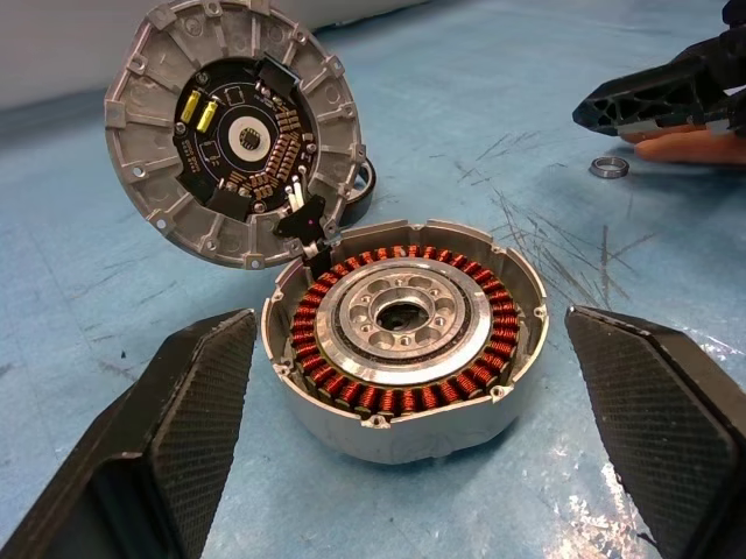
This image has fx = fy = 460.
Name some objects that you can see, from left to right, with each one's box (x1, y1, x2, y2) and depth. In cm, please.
- round metal motor cover: [105, 0, 366, 269], 14.5 cm
- round metal motor cover: [261, 220, 549, 464], 16.9 cm
- small metal ring: [340, 158, 376, 227], 24.5 cm
- small metal ring: [590, 156, 629, 179], 27.0 cm

